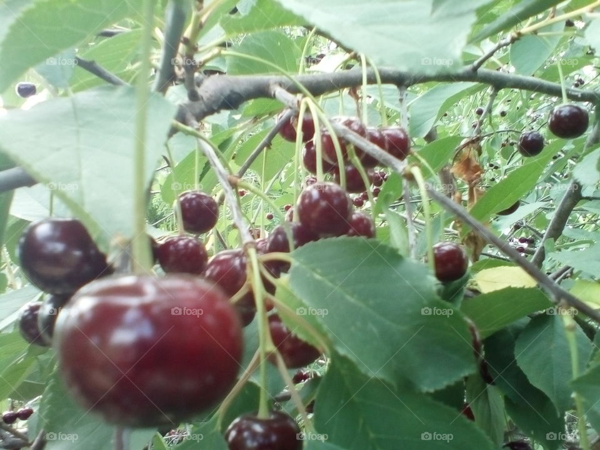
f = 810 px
depth reading for the thin twig at (99, 71): 0.30 meters
the green leaf at (382, 311) vs the surface at (145, 340) farther: the green leaf at (382, 311)
estimated 3D distance, the green leaf at (382, 311) to the thin twig at (99, 71): 0.14 meters
the surface at (145, 340) ↔ the surface at (347, 22) distance: 0.10 meters
camera range to the surface at (392, 279): 0.25 meters
range to the surface at (439, 12): 0.23 meters
point-to-point distance the surface at (392, 279)–the surface at (439, 12): 0.08 meters
the surface at (347, 22) camera distance: 0.22 meters
